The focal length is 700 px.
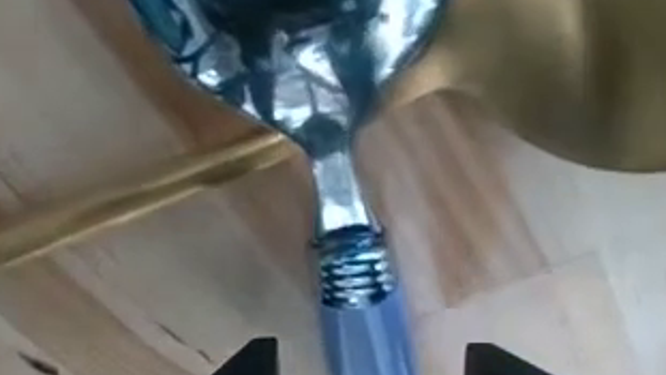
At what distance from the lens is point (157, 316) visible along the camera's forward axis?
0.11 metres

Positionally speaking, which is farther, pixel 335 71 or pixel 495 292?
pixel 495 292

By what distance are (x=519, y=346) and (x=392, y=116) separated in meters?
0.05

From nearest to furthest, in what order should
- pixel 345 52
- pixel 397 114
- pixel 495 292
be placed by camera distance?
pixel 345 52 < pixel 397 114 < pixel 495 292

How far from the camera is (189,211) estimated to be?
0.328 ft

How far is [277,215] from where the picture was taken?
0.333 feet

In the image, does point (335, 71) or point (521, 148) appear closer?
point (335, 71)

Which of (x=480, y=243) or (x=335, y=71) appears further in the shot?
(x=480, y=243)

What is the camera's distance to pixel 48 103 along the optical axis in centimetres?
8.9

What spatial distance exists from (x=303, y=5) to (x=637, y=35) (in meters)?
0.04

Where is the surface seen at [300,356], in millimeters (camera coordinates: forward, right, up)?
(121, -6, -30)

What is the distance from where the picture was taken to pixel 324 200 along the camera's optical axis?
3.62 inches

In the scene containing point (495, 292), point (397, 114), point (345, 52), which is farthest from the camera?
point (495, 292)

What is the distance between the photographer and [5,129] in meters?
0.09

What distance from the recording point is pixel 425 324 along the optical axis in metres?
0.12

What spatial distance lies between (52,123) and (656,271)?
0.09 meters

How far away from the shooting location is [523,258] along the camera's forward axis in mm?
109

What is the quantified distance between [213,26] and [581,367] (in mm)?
94

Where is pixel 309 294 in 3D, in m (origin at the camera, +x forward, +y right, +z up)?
(0.112, -0.004, -0.017)

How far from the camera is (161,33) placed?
0.237 feet

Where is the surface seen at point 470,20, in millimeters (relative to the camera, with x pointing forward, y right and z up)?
(77, 15, 18)

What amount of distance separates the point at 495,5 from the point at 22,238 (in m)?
0.07

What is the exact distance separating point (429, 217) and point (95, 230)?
49 mm
